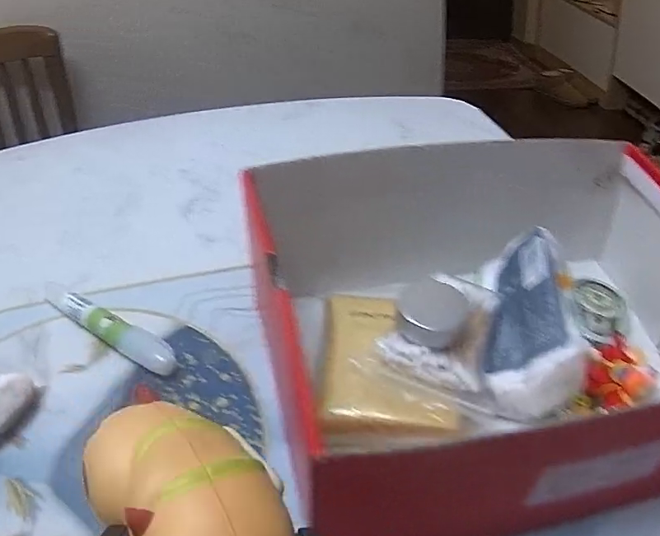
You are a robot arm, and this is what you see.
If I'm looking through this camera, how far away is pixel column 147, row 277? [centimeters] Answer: roughly 44.7 cm
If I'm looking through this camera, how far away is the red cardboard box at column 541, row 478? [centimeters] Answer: roughly 23.9 cm
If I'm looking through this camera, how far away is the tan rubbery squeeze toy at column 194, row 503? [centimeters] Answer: roughly 11.6 cm
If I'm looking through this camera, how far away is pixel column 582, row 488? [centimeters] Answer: roughly 25.8 cm
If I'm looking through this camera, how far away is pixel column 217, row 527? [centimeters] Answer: roughly 11.3 cm
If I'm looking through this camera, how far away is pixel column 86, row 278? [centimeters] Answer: roughly 44.9 cm
